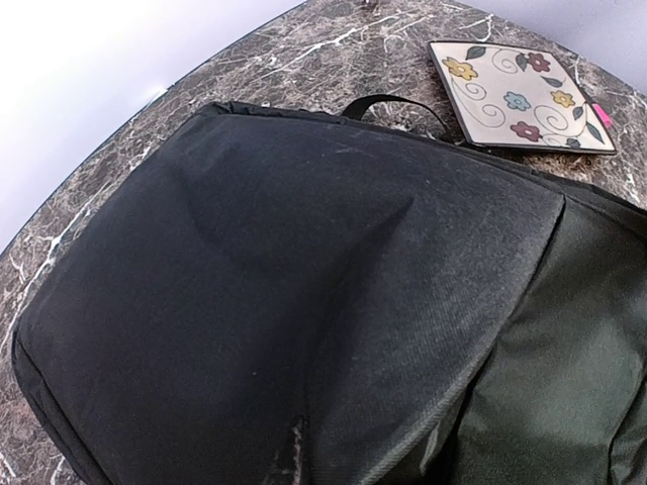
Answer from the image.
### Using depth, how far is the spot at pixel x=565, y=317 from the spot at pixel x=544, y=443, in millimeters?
~98 mm.

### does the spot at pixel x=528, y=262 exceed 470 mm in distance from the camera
No.

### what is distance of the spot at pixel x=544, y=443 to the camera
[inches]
~7.0 in.

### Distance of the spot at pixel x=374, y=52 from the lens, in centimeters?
~43.1 cm.

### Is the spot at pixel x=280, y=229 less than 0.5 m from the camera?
Yes.

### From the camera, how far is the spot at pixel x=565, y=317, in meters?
~0.218 m.

